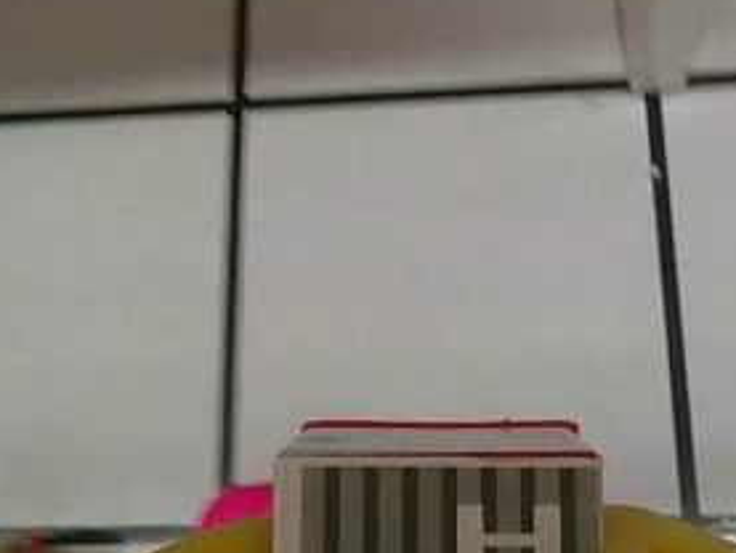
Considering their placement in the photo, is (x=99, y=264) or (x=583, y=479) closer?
(x=583, y=479)

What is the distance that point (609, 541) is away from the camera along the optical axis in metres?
0.083

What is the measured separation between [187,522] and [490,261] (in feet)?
0.289

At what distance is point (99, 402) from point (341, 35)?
0.104 metres

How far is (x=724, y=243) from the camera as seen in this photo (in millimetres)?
233

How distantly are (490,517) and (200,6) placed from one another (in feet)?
0.688

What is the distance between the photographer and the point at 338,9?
259mm

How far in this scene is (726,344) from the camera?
228 mm

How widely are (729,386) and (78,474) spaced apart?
0.477 feet

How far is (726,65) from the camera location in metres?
0.242

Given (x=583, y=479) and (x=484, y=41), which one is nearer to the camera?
(x=583, y=479)

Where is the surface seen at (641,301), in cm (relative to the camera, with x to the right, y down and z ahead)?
(6.1, 0.5, 23.3)

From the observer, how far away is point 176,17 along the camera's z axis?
265mm

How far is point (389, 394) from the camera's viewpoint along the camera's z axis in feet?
0.775

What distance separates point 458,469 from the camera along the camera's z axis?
8.1cm

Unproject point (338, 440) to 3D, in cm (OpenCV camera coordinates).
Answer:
(-0.2, 1.4, 9.2)

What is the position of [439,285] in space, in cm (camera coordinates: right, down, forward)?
(1.7, 0.2, 24.0)

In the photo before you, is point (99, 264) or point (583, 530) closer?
point (583, 530)

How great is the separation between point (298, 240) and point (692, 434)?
9.8 centimetres

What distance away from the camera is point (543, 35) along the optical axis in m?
0.250

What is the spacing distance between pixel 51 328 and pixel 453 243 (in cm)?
9.6
